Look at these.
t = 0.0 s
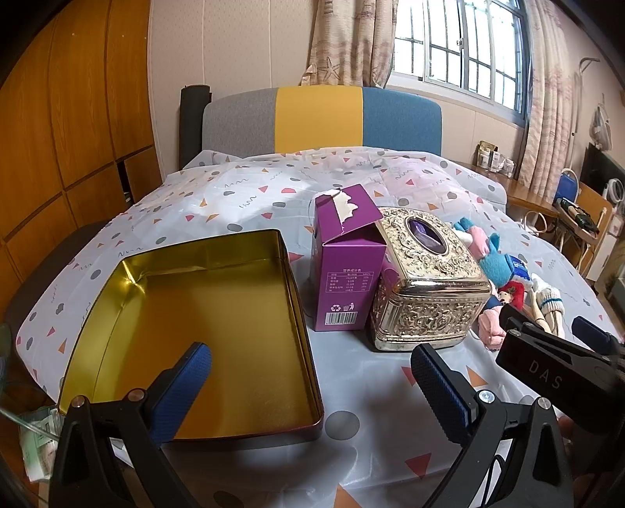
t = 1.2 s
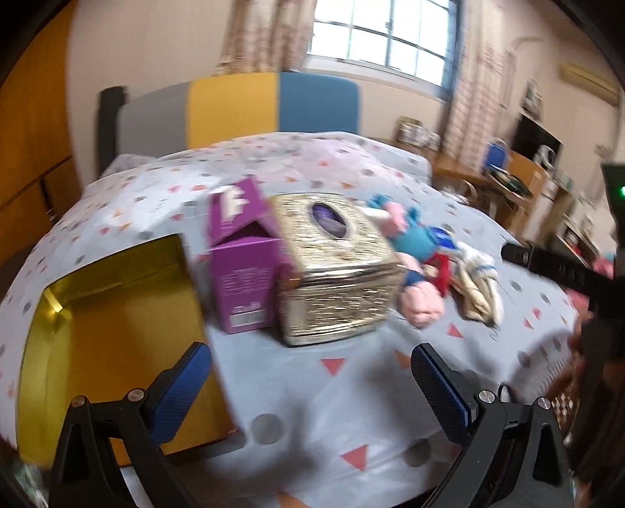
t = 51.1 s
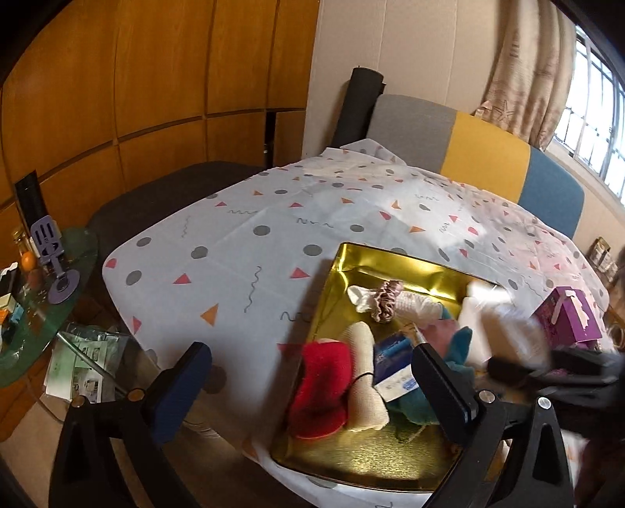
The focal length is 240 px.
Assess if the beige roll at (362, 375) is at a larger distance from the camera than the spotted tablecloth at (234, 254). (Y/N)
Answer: N
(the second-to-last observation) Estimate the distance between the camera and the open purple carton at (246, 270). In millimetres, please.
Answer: around 210 millimetres
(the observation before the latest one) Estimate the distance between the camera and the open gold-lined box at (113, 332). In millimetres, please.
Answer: around 235 millimetres
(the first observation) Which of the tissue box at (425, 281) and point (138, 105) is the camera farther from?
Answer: point (138, 105)
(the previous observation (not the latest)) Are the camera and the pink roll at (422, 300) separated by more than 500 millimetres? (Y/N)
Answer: N
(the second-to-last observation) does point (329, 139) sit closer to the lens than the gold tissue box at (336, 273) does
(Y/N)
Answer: N
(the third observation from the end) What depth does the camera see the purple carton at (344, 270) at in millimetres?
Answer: around 223 millimetres
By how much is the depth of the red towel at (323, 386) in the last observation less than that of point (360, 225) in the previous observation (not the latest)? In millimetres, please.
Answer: 87 millimetres
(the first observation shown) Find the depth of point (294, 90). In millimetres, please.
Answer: around 860 millimetres
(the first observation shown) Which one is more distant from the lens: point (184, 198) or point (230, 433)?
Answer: point (184, 198)
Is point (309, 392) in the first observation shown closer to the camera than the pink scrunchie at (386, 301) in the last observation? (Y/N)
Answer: Y
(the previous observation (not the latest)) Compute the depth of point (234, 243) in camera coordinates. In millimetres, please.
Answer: around 192 millimetres
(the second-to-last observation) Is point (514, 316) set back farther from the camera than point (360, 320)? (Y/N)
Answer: Y
